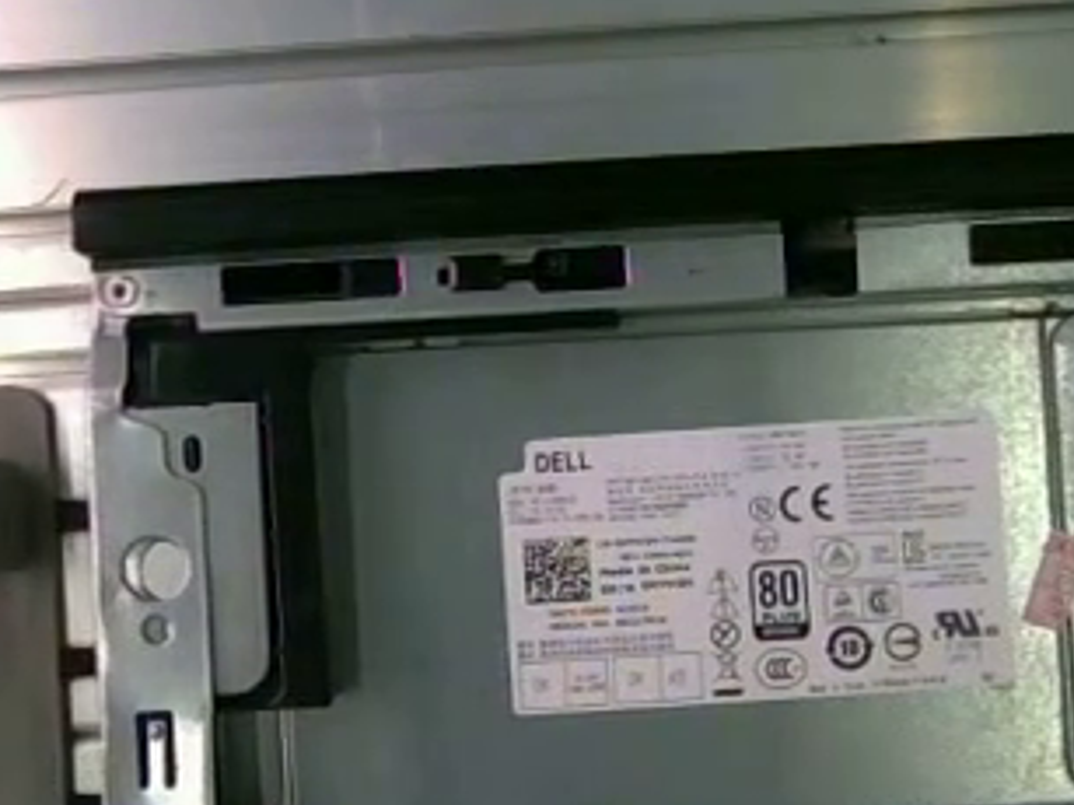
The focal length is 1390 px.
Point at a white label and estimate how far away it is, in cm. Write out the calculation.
Location: (743, 561)
Opposite edges: (505, 581), (1000, 548)
Size in the image = √((1000 − 505)² + (581 − 548)²) = 496 px
Actual size ≈ 7.7 cm
Depth = focal length × actual size / size in the image = 1390 × 7.7 / 496 = 21.6 cm
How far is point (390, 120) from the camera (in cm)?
37.8
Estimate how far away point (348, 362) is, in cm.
21.7
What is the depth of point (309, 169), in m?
0.379
